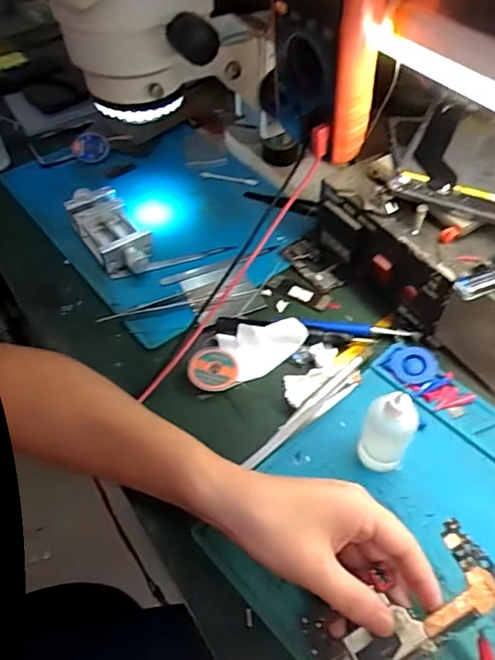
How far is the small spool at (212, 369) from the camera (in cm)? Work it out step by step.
Edges: (186, 369), (239, 369)
True size ≈ 4.6 cm
Size in the image = 239 − 186 = 53 px
Focal length ≈ 520 px
Depth = focal length × true size ÷ size in the image = 520 × 4.6 ÷ 53 = 45.1 cm
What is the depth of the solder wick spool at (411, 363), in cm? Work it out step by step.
Edges: (383, 366), (439, 366)
True size ≈ 4.9 cm
Size in the image = 439 − 383 = 56 px
Depth = focal length × true size ÷ size in the image = 520 × 4.9 ÷ 56 = 45.5 cm
